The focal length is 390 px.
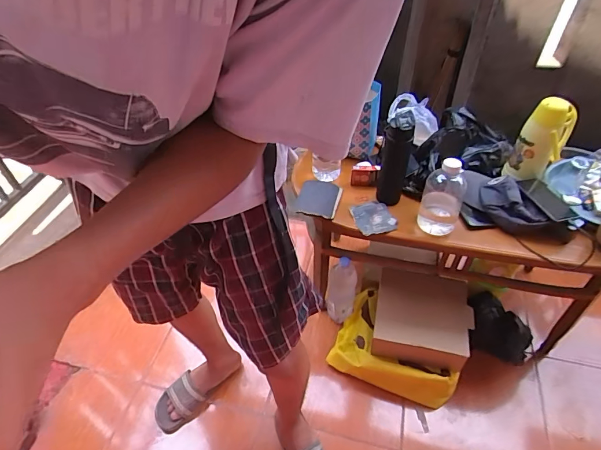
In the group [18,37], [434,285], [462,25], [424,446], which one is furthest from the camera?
[462,25]

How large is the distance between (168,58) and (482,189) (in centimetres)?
104.0

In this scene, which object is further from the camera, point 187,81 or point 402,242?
point 402,242

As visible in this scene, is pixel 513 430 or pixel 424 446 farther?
pixel 513 430

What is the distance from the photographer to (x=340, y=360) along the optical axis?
1.26 meters

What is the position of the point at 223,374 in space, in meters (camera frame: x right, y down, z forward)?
(-0.233, 0.451, 1.192)

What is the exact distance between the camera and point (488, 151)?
1195 mm

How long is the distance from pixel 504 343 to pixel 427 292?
29.6 centimetres

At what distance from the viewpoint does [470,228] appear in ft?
3.49

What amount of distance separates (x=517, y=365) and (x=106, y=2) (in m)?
1.42

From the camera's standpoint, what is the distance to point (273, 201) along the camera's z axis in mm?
557

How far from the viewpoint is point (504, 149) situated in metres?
1.20

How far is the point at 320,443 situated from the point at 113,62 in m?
1.14

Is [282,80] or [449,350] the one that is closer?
[282,80]

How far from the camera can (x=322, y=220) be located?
1.07 metres

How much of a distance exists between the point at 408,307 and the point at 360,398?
330 mm

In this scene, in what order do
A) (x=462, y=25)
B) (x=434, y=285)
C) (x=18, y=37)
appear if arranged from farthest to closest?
1. (x=462, y=25)
2. (x=434, y=285)
3. (x=18, y=37)

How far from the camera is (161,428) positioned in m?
1.17

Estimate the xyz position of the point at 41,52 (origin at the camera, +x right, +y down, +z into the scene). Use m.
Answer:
(-0.150, -0.100, 0.228)

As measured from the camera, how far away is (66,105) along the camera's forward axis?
27.1cm

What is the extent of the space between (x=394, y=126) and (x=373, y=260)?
40.7 centimetres

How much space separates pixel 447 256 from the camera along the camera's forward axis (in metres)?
1.10

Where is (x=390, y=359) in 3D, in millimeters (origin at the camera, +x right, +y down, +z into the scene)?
(272, 409, 1193)
